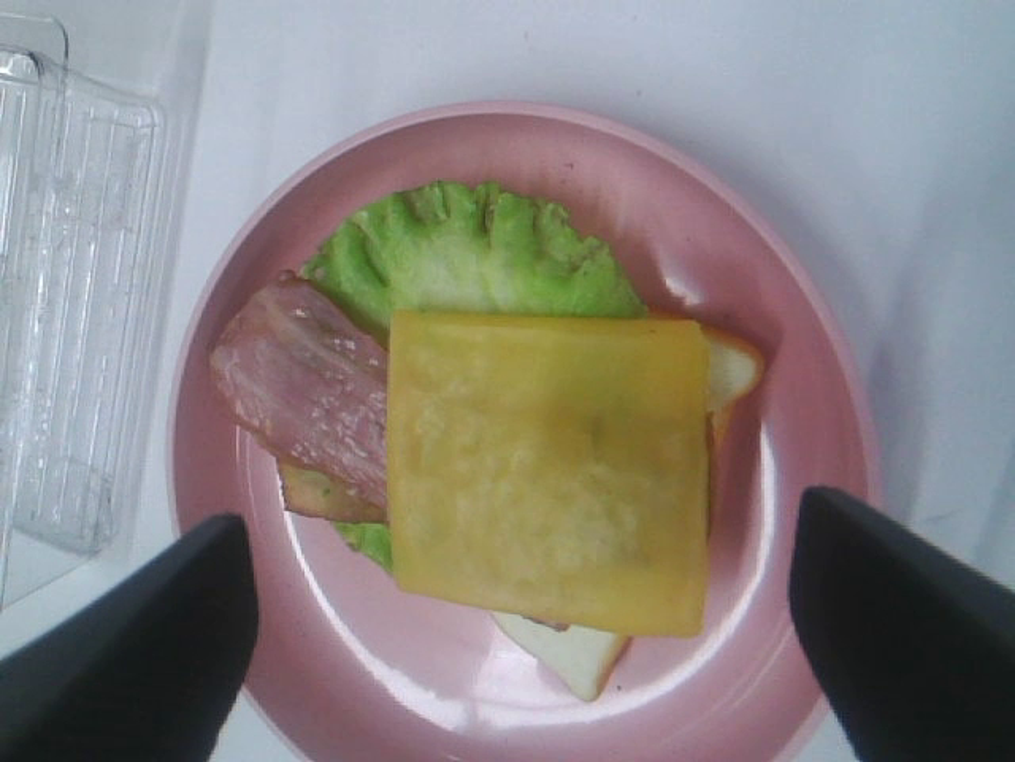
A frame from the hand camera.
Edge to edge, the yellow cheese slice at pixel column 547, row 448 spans 8.6 centimeters.
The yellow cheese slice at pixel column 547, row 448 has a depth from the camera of 20.4 centimeters.
